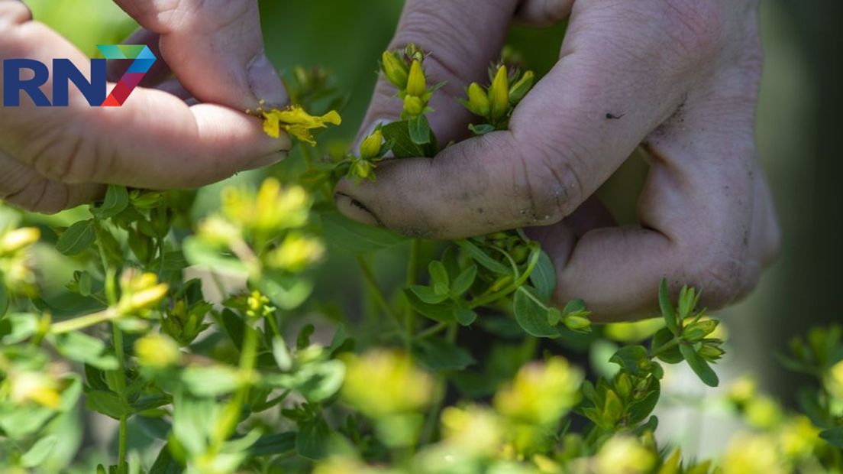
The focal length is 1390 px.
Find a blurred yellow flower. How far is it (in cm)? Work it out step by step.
Position in the image: (385, 384)
Edge pixels: (346, 378), (432, 391)
Size in the image = √((432 - 346)² + (391 - 378)²) = 87 px
Physical size ≈ 1.7 cm
Depth = focal length · physical size / size in the image = 1390 · 1.7 / 87 = 27.2 cm
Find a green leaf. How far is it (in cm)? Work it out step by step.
Position in the image: (356, 235)
Edge pixels: (322, 226), (405, 240)
Size in the image = √((405 - 322)² + (240 - 226)²) = 84 px
Physical size ≈ 2.2 cm
Depth = focal length · physical size / size in the image = 1390 · 2.2 / 84 = 36.4 cm
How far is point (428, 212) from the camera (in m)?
0.34
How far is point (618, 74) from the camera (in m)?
0.35
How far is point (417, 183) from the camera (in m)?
0.34
